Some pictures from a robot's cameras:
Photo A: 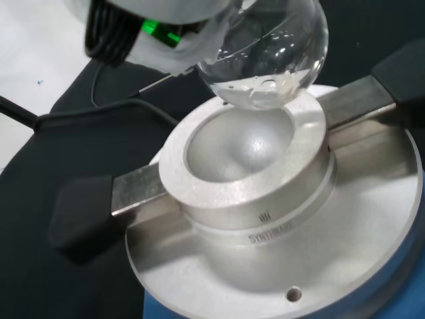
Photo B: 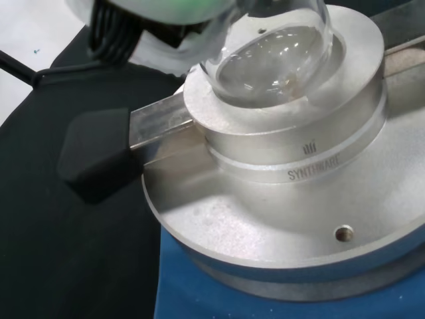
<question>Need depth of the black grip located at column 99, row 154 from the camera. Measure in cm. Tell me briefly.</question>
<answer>Depth: 16.6 centimeters.</answer>
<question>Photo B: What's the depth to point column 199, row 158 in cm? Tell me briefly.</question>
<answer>17.9 centimeters.</answer>
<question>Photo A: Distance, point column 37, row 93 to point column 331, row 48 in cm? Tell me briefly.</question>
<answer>Close to 240.9 centimeters.</answer>
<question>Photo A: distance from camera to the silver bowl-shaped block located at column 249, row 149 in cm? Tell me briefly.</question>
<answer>I'd say 18.6 centimeters.</answer>
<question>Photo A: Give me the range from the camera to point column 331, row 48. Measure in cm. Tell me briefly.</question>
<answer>Close to 41.7 centimeters.</answer>
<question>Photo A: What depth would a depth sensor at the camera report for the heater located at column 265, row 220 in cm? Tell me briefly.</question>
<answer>Roughly 16.4 centimeters.</answer>
